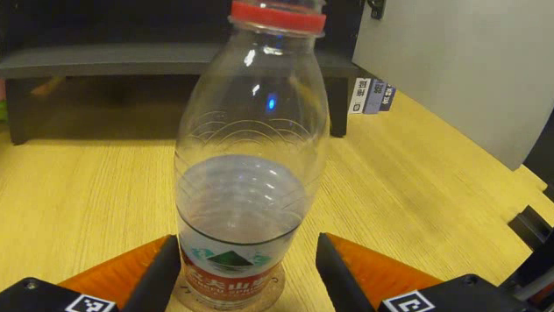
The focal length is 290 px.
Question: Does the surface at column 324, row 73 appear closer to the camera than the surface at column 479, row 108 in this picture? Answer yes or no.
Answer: no

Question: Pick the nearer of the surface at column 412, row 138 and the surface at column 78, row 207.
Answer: surface at column 78, row 207

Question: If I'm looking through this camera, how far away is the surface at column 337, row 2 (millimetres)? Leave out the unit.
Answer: 343

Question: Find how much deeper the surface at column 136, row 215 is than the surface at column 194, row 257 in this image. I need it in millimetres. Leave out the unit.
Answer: 107

